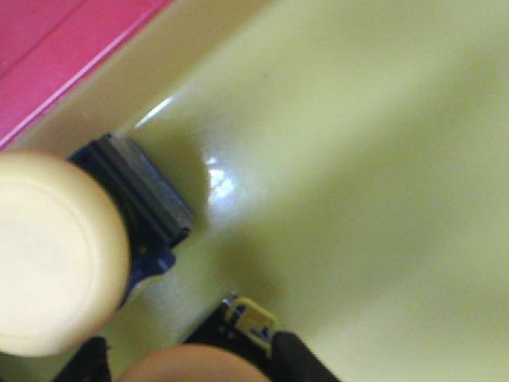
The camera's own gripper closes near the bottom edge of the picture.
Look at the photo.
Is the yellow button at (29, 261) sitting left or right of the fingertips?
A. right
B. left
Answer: B.
